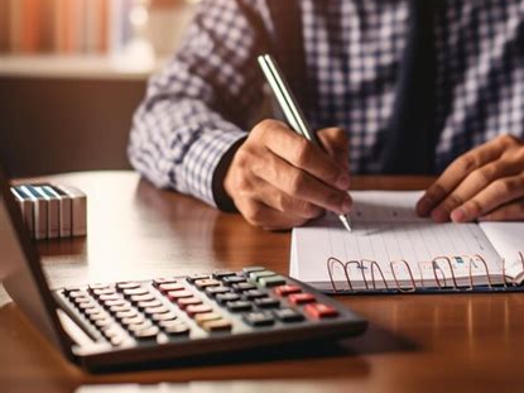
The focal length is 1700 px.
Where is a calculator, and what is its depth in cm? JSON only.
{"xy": [198, 316], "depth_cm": 101.8}
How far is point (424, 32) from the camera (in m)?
1.694
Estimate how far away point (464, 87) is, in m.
1.708
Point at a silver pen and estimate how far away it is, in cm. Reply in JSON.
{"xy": [291, 109], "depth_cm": 130.8}
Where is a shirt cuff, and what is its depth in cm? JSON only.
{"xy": [206, 162], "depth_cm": 138.2}
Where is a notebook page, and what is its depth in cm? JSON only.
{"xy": [389, 247], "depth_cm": 121.0}
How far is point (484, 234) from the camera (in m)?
1.253
